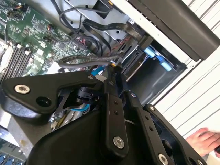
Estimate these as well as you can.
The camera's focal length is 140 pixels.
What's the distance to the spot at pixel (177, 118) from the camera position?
40.0 centimetres
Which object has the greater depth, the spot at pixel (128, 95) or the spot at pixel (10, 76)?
The spot at pixel (10, 76)
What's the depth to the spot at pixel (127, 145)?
6.9 centimetres
